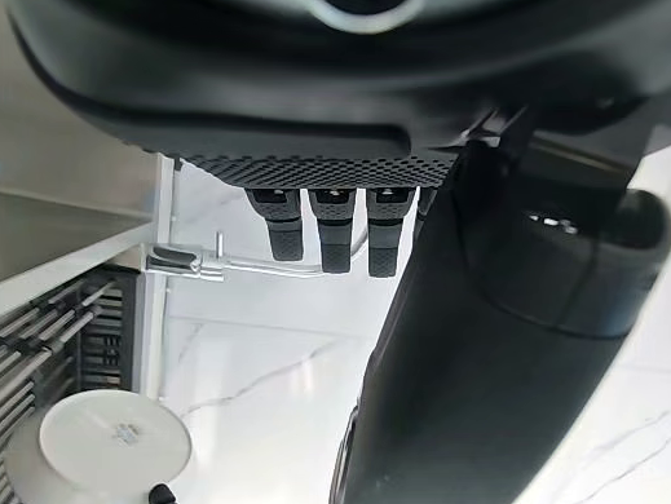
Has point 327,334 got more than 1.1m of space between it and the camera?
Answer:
no
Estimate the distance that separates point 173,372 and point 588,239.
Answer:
0.761m
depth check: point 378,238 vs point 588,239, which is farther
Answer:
point 378,238
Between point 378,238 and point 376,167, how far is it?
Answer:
0.091m
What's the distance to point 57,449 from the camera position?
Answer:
0.407m
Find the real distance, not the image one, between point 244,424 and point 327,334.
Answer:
0.233m
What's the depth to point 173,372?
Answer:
0.706m
